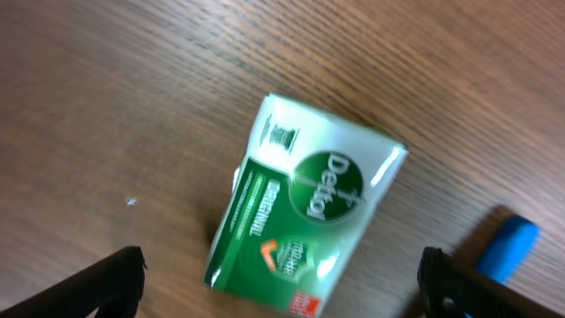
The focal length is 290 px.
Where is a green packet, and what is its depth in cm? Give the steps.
Position in the image: (320, 164)
Edges: (235, 187), (362, 234)
Size in the image = √((362 − 235)² + (234 − 187)²) = 135 px
True size ≈ 5.5 cm
Distance from the camera = focal length × true size ÷ size in the image = 290 × 5.5 ÷ 135 = 11.8 cm
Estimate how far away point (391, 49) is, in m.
0.123
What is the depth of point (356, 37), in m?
0.123
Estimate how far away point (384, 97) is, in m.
0.129
